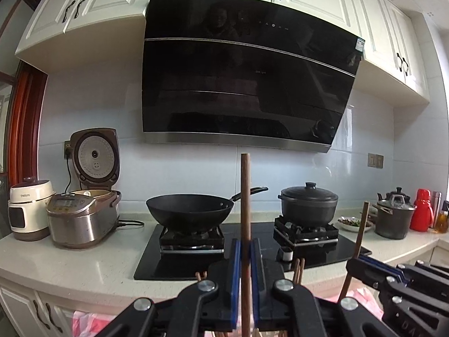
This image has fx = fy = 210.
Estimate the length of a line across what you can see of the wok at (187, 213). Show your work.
Physical span: about 25.3 cm
Edges: (151, 214), (229, 213)
Apparent span = sqrt((229 - 151)^2 + (214 - 213)^2) = 78 px
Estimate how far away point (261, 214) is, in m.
1.08
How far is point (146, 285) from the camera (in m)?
0.45
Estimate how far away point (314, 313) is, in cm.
6.2
